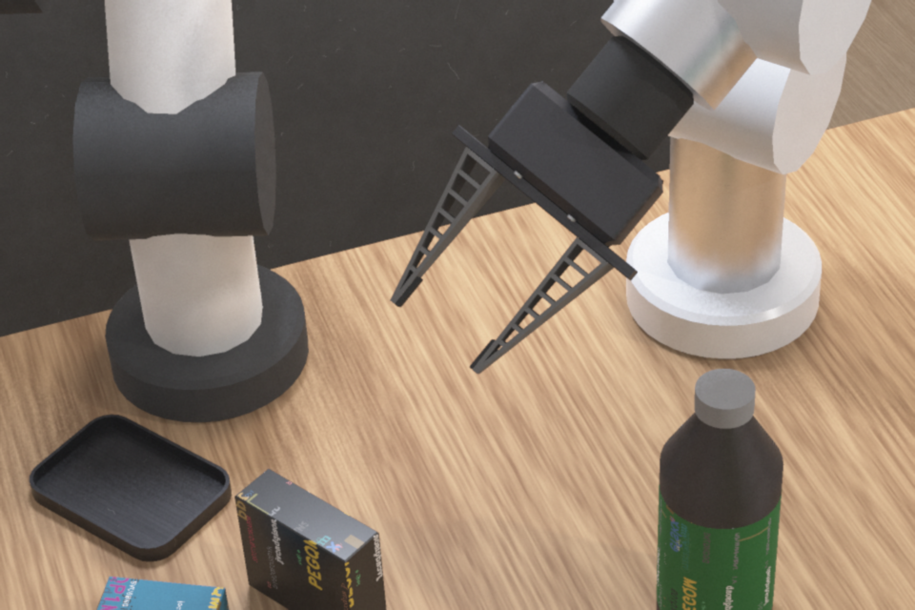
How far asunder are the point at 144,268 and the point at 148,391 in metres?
0.078

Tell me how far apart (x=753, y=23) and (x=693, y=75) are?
3.7 centimetres

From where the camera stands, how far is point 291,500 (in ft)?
3.699

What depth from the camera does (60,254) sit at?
1773 millimetres

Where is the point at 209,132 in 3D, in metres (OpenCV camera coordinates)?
(-0.140, -0.097, 1.178)

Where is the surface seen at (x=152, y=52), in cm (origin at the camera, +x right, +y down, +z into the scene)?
(-17.2, -14.2, 117.7)

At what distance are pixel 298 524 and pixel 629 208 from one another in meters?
0.258

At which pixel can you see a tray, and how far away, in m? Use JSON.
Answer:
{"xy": [131, 487], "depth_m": 1.239}

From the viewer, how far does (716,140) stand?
3.989 feet

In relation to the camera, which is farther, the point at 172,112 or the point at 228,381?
the point at 228,381

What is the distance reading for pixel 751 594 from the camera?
1097 millimetres

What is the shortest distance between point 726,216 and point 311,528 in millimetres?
331

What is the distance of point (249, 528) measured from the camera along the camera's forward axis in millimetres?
1142

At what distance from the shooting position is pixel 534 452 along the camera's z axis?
49.24 inches

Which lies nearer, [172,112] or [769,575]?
[769,575]

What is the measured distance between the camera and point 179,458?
4.120 feet

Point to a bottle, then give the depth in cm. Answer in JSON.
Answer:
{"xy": [719, 503], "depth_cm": 104.9}

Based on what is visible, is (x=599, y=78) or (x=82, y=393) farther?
(x=82, y=393)

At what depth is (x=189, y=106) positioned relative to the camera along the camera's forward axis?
118.5cm
